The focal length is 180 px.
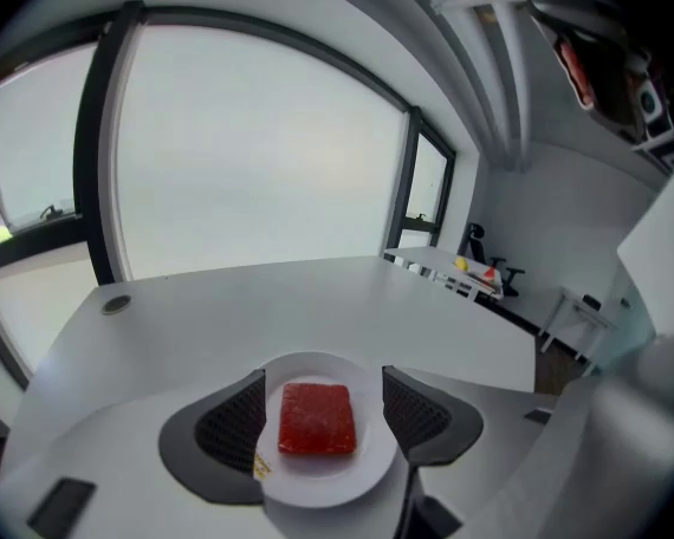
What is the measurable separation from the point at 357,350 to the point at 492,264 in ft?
10.028

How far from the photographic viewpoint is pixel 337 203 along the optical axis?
1.007 meters

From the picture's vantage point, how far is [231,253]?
720mm

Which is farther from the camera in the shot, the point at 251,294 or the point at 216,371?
the point at 251,294

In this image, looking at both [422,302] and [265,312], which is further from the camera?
[422,302]

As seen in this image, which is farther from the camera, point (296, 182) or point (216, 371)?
point (296, 182)

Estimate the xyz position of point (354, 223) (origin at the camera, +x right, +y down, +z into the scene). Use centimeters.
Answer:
(11.2, -29.6, 114.4)

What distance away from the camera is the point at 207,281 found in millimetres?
403

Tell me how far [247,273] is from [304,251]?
1.683 ft

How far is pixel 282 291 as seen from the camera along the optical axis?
16.73 inches

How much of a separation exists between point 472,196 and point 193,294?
227.8 cm

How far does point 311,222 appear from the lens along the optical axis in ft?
3.092

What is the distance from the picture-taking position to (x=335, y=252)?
1126 mm

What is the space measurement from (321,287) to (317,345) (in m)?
0.207

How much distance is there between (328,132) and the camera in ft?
2.653

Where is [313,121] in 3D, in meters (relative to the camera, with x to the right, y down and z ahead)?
(-0.103, -0.735, 0.741)

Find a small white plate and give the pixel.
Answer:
(331,486)

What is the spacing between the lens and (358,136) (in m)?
0.929
